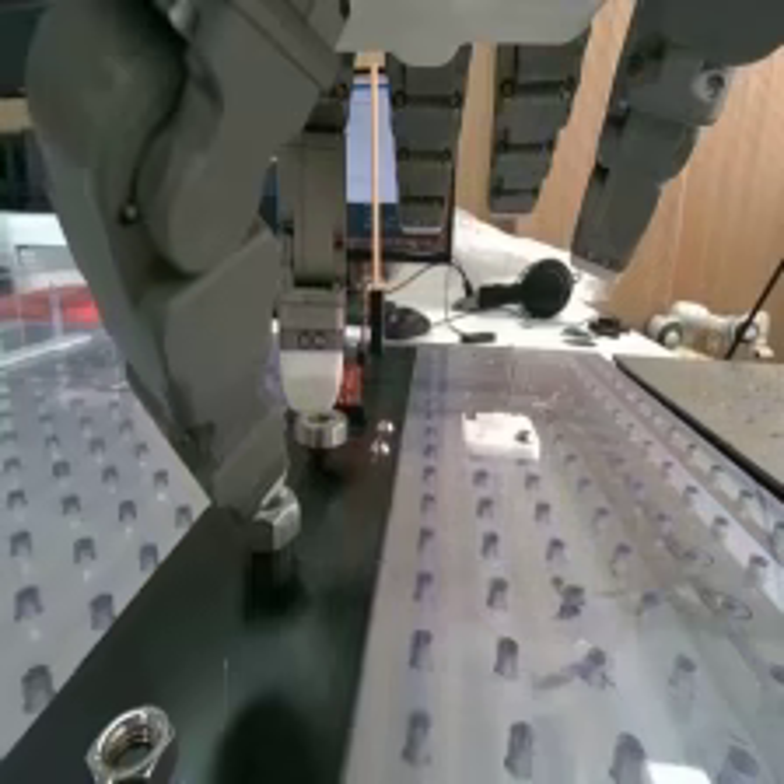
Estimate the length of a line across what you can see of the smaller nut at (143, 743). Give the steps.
Physical size ≈ 1.4 cm
Endpoints: (92, 743), (176, 743)
Size in the image = 176 - 92 = 84 px
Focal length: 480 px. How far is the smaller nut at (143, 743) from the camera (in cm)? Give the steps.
Depth = focal length · physical size / size in the image = 480 · 1.4 / 84 = 8.0 cm
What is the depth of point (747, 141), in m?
2.373
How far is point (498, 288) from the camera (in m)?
1.093
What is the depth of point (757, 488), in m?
0.225
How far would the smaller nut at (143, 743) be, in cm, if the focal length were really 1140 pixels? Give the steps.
Depth = focal length · physical size / size in the image = 1140 · 1.4 / 84 = 19.0 cm
